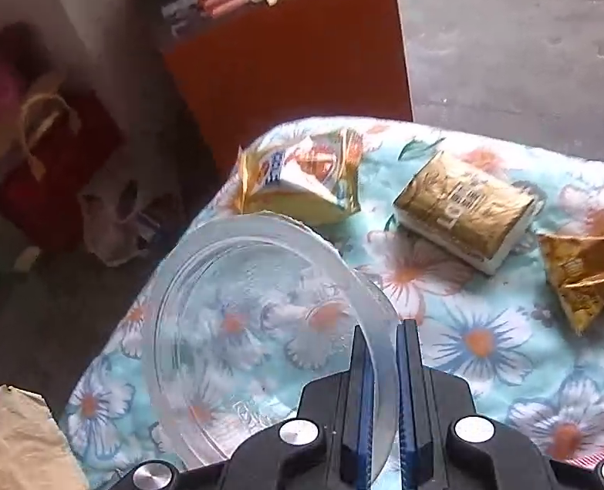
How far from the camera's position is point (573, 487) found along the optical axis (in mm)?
63

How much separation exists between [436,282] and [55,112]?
40.17 inches

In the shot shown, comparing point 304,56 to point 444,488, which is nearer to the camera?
point 444,488

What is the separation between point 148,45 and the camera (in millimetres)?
1165

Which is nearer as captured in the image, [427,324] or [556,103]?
[427,324]

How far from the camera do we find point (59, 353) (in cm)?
97.1

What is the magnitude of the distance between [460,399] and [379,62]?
2.961 feet

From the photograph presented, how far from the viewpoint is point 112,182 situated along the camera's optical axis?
43.08 inches

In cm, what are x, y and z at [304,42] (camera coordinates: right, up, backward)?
(-0.4, 35.7, -79.2)

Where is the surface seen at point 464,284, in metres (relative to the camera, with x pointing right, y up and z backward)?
(0.097, -0.024, -0.273)

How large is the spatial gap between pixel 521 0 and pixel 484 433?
1.662 meters

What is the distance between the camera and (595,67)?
1.055 meters

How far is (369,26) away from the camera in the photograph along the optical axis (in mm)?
822

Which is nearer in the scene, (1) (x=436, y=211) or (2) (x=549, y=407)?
(2) (x=549, y=407)

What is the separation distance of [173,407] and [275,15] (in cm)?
73.1

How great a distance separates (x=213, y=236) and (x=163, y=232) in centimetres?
95.5

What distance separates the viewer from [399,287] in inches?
11.05

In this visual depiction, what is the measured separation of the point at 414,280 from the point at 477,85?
1.020 meters

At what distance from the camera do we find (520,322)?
0.246 m

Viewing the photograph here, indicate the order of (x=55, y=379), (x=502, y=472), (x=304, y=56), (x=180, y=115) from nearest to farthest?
(x=502, y=472) < (x=304, y=56) < (x=55, y=379) < (x=180, y=115)

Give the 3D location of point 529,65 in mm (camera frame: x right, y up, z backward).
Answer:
(606, 493, -1118)

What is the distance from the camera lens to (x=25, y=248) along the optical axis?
3.792 feet

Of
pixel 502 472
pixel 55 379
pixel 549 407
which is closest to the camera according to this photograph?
pixel 502 472
